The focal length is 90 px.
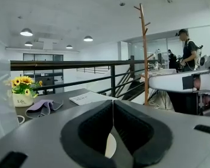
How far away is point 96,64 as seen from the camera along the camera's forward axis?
1.09 meters

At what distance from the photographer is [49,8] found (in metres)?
2.78

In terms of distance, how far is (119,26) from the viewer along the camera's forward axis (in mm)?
3934

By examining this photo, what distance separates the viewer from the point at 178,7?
6.740 ft

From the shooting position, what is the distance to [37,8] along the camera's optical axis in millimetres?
2549

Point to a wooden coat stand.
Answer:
[145, 54]

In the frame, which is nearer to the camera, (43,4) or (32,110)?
(32,110)

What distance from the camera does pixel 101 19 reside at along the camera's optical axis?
13.539 ft

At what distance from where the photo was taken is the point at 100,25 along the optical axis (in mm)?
4670

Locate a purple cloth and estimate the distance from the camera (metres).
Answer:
[43,106], 0.433 metres

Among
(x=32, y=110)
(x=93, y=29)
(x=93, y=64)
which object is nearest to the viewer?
(x=32, y=110)

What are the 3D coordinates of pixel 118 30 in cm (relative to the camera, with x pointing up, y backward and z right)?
(270.4, -407.5, 68.3)

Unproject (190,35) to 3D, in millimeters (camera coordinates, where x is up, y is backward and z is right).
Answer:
(1577, -2271, 3236)

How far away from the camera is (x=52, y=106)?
0.45m

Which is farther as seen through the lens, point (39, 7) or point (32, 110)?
point (39, 7)

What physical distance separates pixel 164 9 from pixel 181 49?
8.373ft

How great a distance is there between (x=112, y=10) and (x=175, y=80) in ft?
15.39

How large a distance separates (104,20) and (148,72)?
415.6 centimetres

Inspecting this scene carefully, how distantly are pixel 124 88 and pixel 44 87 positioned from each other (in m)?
3.49
